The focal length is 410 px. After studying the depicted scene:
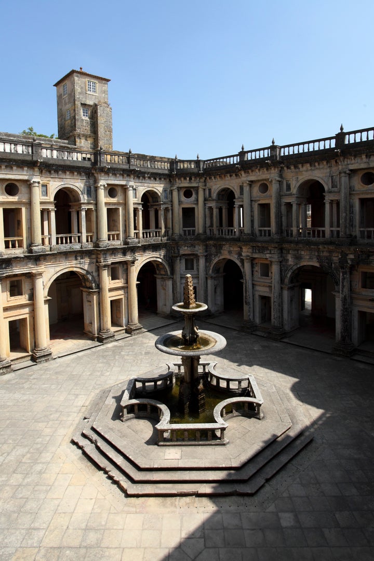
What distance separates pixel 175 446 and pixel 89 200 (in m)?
19.2

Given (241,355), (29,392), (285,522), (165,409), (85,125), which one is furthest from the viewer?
(85,125)

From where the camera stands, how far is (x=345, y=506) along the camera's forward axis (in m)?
13.4

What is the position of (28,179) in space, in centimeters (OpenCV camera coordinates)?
(-980, -623, 2512)

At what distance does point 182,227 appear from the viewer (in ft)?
120

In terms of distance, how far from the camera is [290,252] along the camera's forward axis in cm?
2897

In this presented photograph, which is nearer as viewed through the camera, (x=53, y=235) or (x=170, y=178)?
(x=53, y=235)

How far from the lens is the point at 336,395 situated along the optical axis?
20.8 metres

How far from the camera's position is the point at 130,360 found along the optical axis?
1043 inches

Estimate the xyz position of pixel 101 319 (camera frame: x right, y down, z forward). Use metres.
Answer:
(-6.40, 2.94, 30.38)

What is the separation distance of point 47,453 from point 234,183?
77.6 feet

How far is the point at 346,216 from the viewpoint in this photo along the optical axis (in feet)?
83.4

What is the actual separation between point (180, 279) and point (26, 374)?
15630mm

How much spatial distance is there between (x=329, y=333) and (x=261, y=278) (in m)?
6.51

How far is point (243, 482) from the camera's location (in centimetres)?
1439

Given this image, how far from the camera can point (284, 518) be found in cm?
1292

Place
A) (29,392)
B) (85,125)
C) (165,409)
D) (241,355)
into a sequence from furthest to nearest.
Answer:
(85,125) > (241,355) > (29,392) > (165,409)

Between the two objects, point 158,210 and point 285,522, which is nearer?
point 285,522

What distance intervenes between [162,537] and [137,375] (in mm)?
11782

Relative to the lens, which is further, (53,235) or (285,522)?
(53,235)

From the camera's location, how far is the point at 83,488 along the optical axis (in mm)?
14586

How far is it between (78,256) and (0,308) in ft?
21.5

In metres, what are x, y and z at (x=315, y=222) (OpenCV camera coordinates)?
(10.65, -4.86, 33.72)
